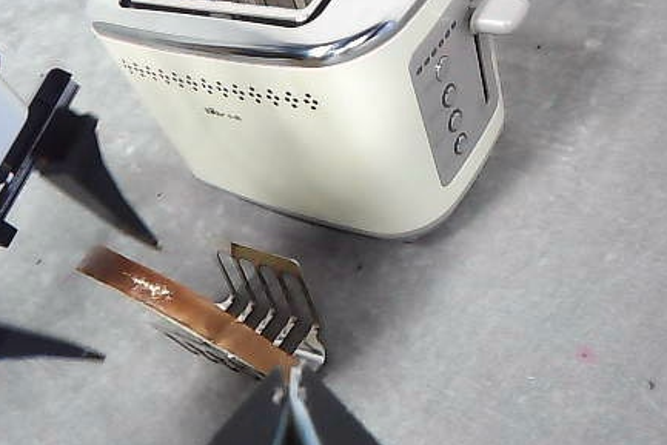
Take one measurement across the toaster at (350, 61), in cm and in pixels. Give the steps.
Actual size: about 25.0 cm
Opposite edges: (114, 61), (496, 61)
Apparent size = 496 - 114 = 382 px
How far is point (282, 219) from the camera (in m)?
0.54
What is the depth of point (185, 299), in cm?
34.9
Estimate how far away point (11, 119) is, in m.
0.27
